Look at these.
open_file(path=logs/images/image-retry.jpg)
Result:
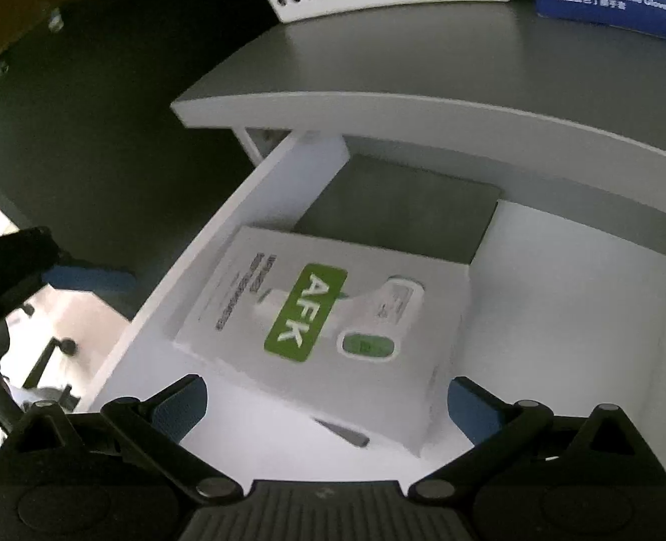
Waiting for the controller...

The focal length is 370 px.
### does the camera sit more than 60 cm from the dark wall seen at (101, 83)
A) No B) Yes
A)

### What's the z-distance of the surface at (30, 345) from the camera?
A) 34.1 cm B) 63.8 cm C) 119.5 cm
C)

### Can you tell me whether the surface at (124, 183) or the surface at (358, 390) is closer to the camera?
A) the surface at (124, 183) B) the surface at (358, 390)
B)

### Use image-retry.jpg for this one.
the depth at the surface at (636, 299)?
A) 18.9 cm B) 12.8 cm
A)

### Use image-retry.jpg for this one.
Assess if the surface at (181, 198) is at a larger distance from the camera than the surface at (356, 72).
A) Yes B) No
A)

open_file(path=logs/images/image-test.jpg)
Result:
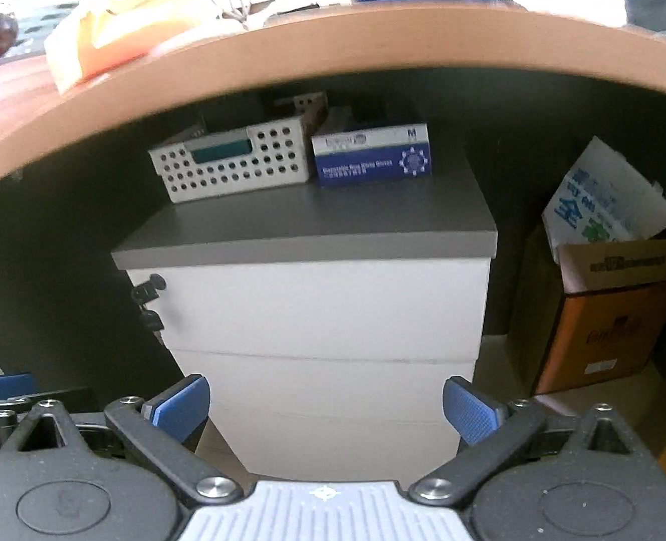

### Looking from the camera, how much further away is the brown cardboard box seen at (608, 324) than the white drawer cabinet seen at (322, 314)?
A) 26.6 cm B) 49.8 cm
A)

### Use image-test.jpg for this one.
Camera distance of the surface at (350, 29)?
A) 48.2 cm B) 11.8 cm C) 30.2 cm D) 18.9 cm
B)

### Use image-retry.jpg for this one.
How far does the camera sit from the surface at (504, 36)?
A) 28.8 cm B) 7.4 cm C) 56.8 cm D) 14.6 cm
D)

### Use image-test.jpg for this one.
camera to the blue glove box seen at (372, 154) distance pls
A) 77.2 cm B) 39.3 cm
B)

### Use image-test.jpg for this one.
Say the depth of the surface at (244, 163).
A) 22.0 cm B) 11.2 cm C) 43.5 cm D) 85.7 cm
C)

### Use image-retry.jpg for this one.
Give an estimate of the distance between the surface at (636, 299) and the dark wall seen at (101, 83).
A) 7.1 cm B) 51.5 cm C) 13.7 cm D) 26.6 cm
B)

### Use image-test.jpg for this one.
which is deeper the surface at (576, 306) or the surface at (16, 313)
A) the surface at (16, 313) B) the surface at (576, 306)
B)

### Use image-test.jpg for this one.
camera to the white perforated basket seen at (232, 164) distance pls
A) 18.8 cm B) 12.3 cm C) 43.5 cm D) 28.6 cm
C)

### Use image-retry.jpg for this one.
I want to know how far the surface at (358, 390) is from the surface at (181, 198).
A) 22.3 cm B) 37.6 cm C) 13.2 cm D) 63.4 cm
B)

